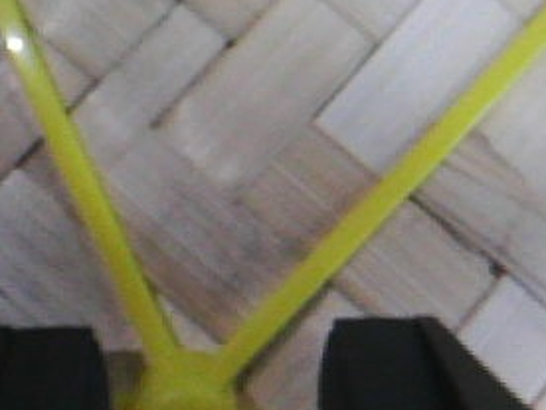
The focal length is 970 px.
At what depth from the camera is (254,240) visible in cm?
13.5

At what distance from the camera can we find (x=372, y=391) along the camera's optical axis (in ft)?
0.340

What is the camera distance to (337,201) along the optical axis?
0.138 meters

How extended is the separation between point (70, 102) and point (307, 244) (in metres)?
0.039

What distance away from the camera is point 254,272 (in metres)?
0.135

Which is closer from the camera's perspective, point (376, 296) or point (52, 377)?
point (52, 377)

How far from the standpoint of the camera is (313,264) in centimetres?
13.6

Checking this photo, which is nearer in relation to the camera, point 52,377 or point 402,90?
point 52,377

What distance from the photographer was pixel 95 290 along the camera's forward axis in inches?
5.26

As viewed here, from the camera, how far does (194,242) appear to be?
0.134 meters

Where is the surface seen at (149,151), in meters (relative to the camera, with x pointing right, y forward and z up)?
(-0.017, 0.135, 0.007)

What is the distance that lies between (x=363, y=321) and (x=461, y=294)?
0.103ft

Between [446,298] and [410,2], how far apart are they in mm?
43

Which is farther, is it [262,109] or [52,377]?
[262,109]

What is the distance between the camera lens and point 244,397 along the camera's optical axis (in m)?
0.136

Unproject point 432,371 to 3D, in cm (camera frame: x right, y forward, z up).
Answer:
(1.7, 10.6, -1.7)

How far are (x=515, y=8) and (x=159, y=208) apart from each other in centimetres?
6.0

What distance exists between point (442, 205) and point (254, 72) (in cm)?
3.3

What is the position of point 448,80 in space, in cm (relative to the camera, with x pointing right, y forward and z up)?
(2.5, 14.2, 1.8)

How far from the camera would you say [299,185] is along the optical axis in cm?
13.7

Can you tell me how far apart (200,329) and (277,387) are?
13 mm
